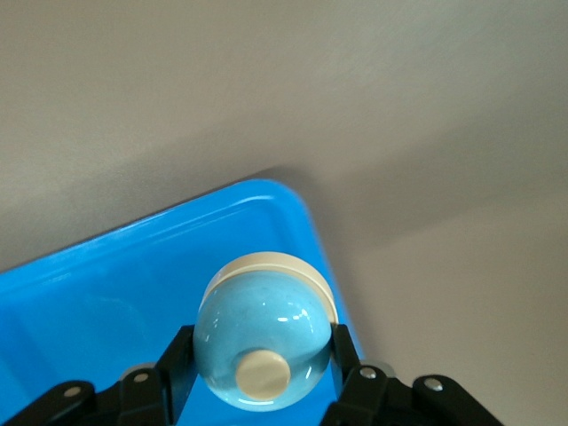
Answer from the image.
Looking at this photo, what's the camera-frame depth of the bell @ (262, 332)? approximately 12.5 cm
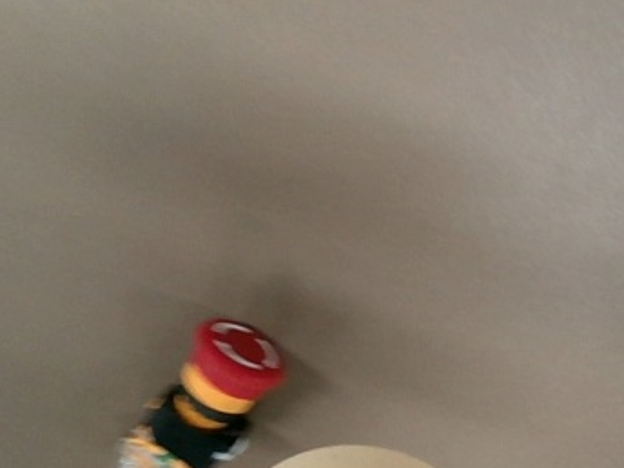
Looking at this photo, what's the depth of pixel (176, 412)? approximately 28.4 cm
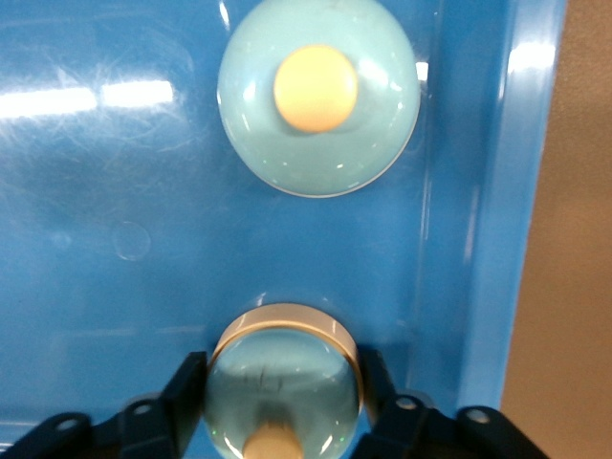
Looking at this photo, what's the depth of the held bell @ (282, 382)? approximately 12.3 cm
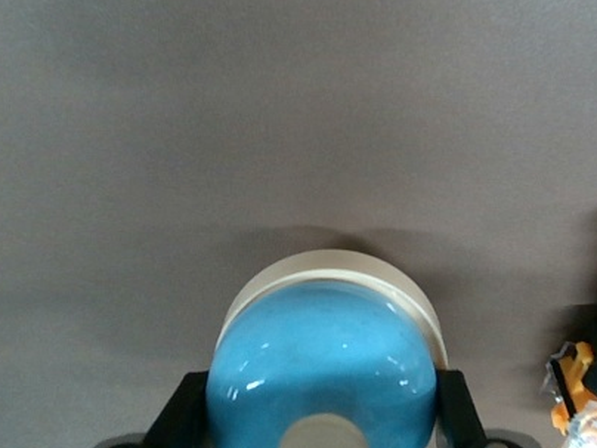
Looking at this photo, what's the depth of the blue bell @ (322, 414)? approximately 12.6 cm
